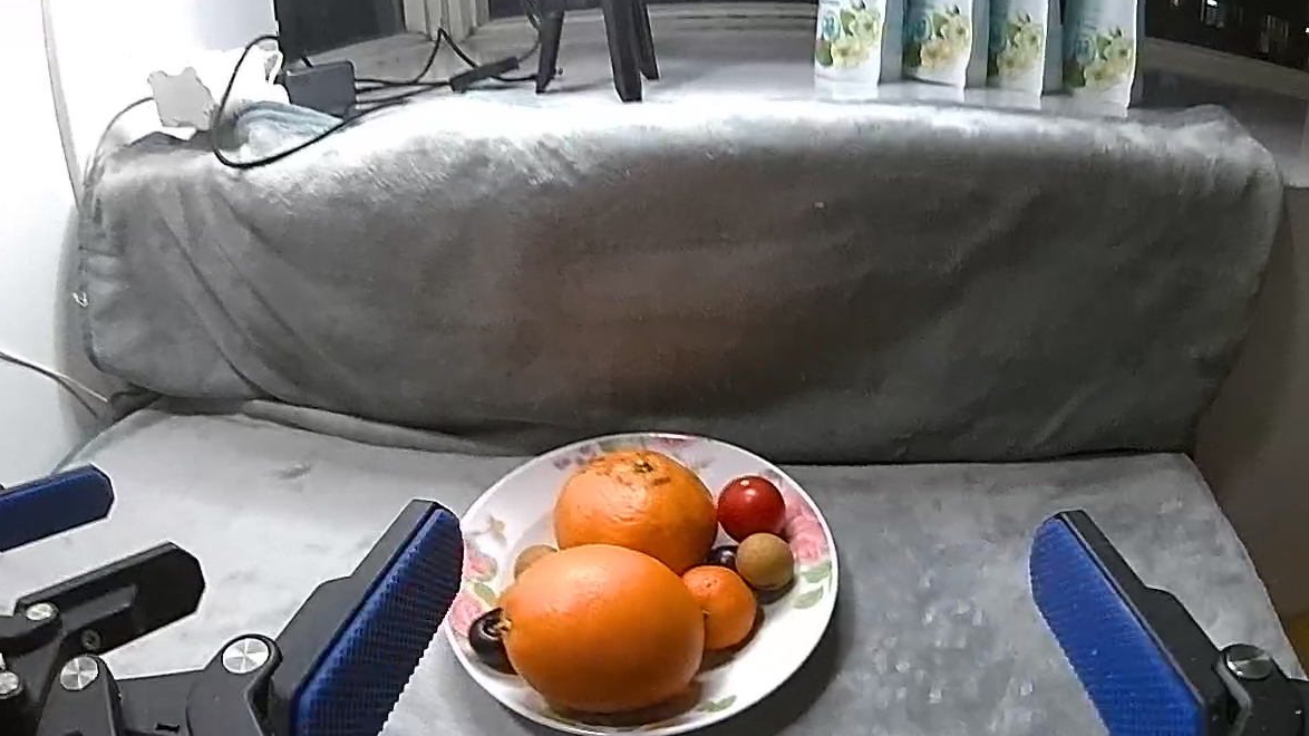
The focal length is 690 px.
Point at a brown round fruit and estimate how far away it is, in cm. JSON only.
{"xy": [769, 567], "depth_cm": 27.9}
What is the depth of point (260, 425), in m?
0.409
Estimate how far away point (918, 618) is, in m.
0.288
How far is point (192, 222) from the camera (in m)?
0.352
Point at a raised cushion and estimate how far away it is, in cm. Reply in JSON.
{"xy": [672, 271], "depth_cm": 33.4}
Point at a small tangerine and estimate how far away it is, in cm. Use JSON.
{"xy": [723, 606], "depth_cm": 26.4}
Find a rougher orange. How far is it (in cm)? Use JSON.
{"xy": [636, 513], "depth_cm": 27.8}
